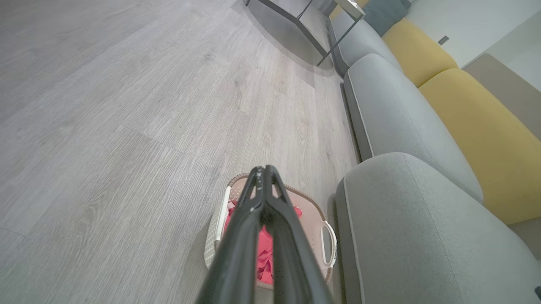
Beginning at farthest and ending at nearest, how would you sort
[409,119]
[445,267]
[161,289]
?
[409,119]
[445,267]
[161,289]

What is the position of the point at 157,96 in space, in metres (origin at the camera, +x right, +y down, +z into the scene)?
(-0.362, -0.156, 0.663)

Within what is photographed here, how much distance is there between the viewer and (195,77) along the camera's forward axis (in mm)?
811

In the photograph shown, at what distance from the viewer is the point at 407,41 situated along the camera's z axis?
2.13 meters

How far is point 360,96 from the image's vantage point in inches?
53.55

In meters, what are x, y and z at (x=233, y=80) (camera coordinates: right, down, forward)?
(-0.160, -0.288, 0.929)

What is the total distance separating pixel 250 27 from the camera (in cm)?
136.9

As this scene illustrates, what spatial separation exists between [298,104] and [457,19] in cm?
266.1

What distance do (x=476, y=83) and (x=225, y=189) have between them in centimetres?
191.0

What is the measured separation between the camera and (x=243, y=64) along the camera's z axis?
1051 mm

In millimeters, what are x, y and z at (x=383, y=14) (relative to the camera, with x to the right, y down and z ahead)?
(1415, -1603, 2463)

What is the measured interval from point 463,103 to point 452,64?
0.53 m

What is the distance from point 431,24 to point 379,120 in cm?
257.5

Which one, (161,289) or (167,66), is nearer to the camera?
(161,289)

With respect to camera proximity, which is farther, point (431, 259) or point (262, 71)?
point (262, 71)

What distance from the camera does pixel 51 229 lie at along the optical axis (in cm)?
36.6

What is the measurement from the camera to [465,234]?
0.50 metres

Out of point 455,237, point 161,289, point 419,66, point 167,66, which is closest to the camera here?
point 161,289

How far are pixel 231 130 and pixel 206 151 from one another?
0.14 meters

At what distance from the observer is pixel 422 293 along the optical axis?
0.43 meters

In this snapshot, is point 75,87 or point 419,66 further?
point 419,66

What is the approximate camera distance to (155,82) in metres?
0.69

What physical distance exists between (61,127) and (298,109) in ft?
3.03
